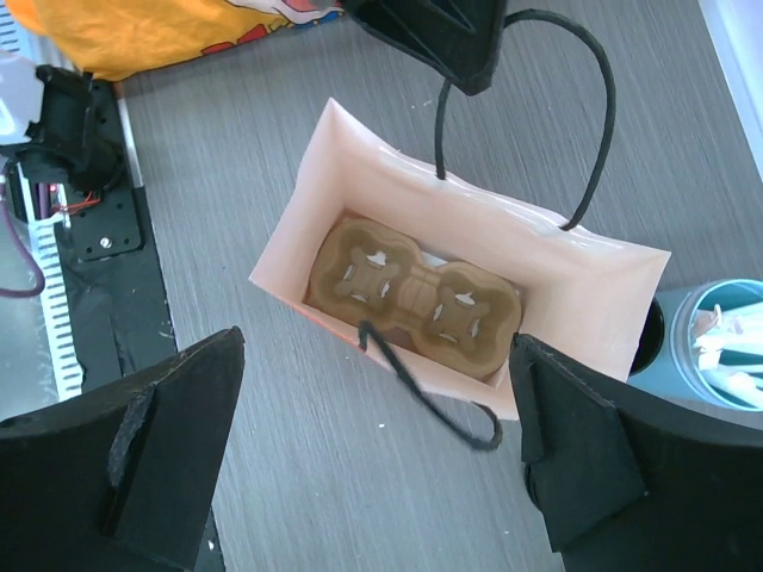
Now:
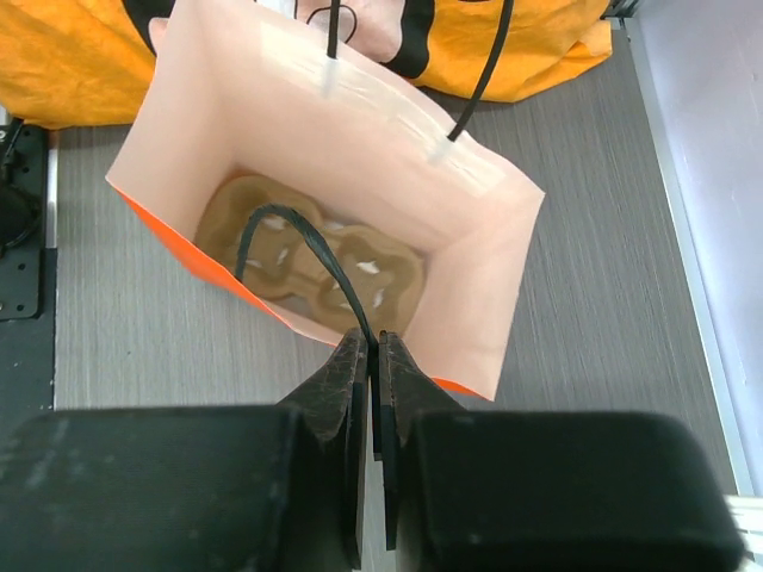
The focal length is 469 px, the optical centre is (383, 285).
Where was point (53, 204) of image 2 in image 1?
[131, 148]
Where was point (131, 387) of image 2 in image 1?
[232, 297]
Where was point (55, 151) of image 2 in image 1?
[123, 101]
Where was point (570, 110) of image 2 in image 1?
out of view
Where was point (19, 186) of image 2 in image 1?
[102, 135]
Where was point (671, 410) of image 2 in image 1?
[736, 252]
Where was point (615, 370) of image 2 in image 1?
[675, 221]
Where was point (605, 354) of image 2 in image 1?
[662, 208]
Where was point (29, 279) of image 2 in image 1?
[128, 216]
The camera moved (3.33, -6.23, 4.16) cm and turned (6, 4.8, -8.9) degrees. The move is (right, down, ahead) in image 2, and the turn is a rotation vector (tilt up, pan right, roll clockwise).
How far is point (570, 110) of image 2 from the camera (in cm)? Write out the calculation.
Same point in image 1: out of view, so can't triangulate
Depth ≈ 59.2 cm
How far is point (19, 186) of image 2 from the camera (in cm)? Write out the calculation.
Same point in image 1: (102, 135)
Lens distortion: small
Corrected for the turn = (102, 135) rotated by (-6, -4.8, 8.9) degrees = (80, 136)
Shift in x = 80 - 19 = 61 px
Pixels from centre = 80 - 383 = -303 px
Depth = (focal length * move right - pixels from centre * move ahead) / shift = (469 * 3.33 - (-303) * 4.16) / 61 = (1561.77 - (-1260.48)) / 61 = 2822.25 / 61 = 46.3 cm
